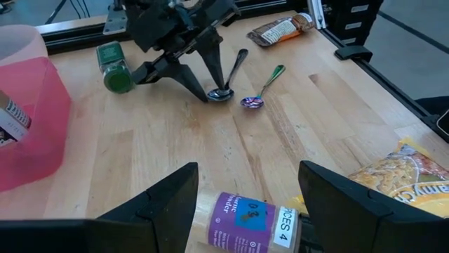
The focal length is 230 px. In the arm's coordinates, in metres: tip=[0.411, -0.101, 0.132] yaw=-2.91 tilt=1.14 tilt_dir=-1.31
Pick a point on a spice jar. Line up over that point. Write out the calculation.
Spice jar: at (250, 221)
Going straight down, the gripper lands at: (247, 237)
Error right in the picture ≈ 0.003 m
Error up in the picture ≈ 0.011 m
Picture right, in the arm's axes = (cos(yaw), sin(yaw)) = (cos(-2.91), sin(-2.91)) = (-0.973, -0.230)
Picture up, in the arm's axes = (-sin(yaw), cos(yaw)) = (0.230, -0.973)
Move = error right × picture right + error up × picture up = 0.003 × (-0.973, -0.230) + 0.011 × (0.230, -0.973) = (0.000, -0.011) m
Target = tip + move = (0.411, -0.101) + (0.000, -0.011) = (0.411, -0.112) m
Distance to move = √(0.000² + (-0.011)²) = 0.011 m
Lined up to begin with (within 0.02 m)? 0.011 < 0.02, so yes
